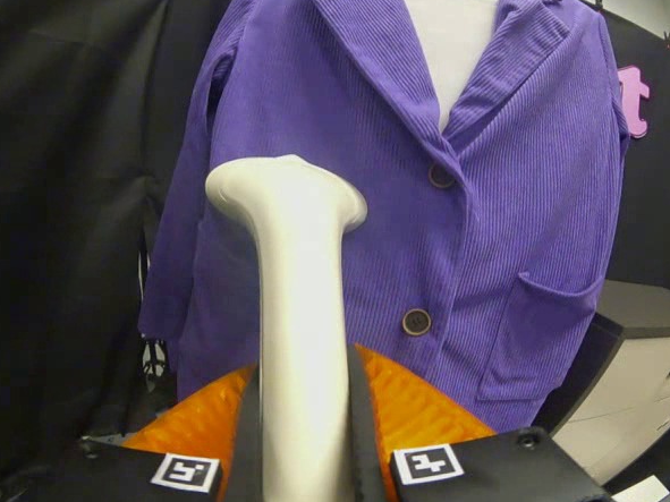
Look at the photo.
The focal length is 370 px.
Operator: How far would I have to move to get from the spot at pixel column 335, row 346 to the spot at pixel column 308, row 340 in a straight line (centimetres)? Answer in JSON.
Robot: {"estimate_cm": 0.9}
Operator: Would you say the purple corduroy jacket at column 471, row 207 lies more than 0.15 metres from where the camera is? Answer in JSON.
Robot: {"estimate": true}
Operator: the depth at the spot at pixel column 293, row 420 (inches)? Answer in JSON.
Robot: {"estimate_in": 3.8}
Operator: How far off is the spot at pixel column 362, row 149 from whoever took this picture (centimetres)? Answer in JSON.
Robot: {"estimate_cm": 27.1}
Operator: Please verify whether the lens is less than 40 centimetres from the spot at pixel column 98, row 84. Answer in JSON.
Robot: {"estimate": false}
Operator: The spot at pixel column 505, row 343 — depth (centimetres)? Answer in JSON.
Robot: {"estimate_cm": 28.6}
